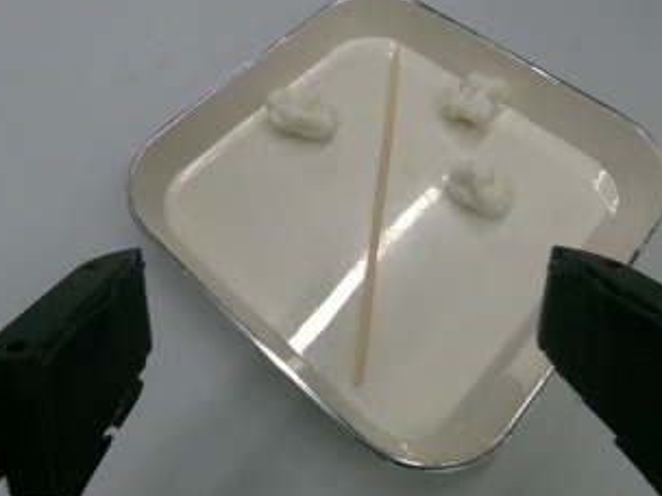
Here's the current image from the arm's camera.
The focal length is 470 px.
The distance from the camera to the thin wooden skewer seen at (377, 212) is 17.7 centimeters.
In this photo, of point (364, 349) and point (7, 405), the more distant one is point (364, 349).
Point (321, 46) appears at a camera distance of 20.6 centimeters.
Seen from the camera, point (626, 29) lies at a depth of 22.9 centimeters.
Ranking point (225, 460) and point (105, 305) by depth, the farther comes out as point (225, 460).
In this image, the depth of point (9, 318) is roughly 15.6 centimeters.
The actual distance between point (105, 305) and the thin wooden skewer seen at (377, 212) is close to 11.9 centimeters.
